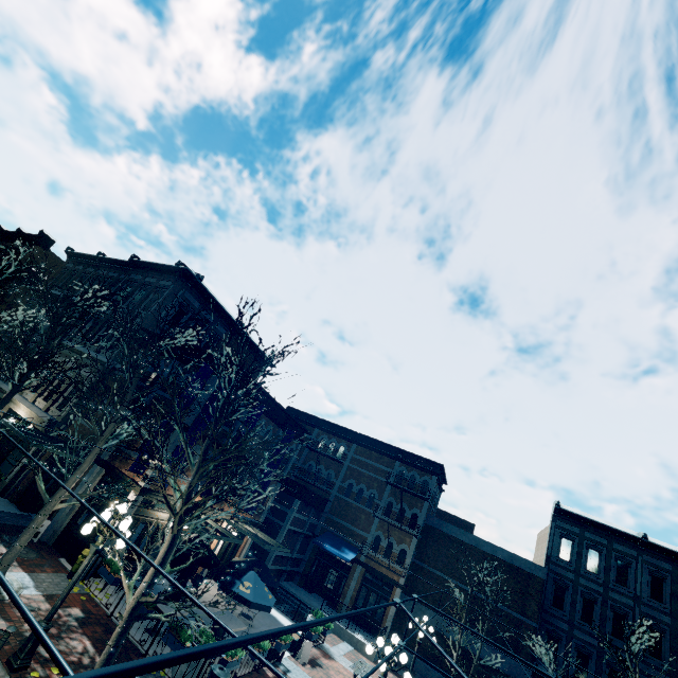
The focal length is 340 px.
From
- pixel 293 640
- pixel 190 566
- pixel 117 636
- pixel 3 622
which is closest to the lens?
pixel 117 636

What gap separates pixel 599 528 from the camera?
79.2 ft

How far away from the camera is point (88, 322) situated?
2180 cm

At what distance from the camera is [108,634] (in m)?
10.5

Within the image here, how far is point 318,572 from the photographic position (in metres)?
25.0

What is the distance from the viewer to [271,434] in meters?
20.9

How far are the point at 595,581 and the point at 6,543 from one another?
106 ft

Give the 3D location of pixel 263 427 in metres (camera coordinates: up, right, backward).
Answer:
(-5.21, -4.47, -19.98)

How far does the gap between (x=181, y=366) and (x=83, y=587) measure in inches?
362

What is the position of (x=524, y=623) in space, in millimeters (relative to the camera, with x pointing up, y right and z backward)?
(-18341, 11989, -21859)

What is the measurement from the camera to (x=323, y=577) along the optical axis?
25.7 m

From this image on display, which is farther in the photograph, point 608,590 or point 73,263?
point 73,263

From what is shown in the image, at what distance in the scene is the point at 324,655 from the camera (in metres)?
17.1

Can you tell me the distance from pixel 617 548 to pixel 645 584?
7.14ft

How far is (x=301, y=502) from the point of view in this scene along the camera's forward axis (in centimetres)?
2389

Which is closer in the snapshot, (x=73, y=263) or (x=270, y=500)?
(x=270, y=500)

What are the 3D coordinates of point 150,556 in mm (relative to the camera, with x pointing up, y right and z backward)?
(-9211, -7956, -14344)

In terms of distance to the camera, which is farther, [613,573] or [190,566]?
[613,573]

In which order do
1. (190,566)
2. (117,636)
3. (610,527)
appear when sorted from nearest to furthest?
(117,636)
(190,566)
(610,527)

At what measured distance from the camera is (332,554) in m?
25.5

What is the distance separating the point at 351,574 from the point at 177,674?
17.0 meters

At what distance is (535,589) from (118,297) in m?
34.0

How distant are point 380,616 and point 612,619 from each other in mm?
14744
